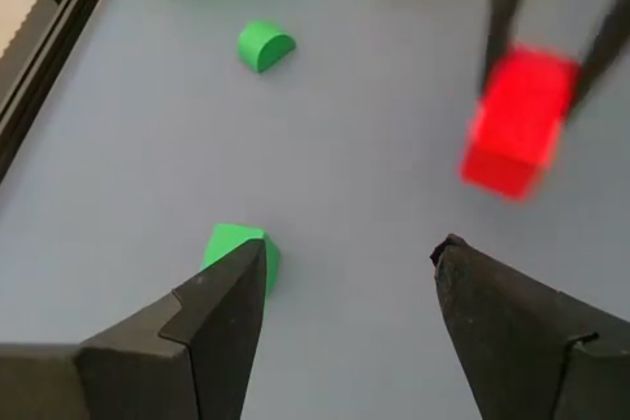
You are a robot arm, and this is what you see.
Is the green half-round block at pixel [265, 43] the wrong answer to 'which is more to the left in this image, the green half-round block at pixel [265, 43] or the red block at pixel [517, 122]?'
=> no
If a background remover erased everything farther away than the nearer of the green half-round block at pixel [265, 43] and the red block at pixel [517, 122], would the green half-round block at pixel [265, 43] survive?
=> no
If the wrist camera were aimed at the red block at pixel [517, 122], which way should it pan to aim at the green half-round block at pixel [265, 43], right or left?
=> left
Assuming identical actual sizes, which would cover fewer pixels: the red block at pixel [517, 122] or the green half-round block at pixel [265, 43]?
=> the green half-round block
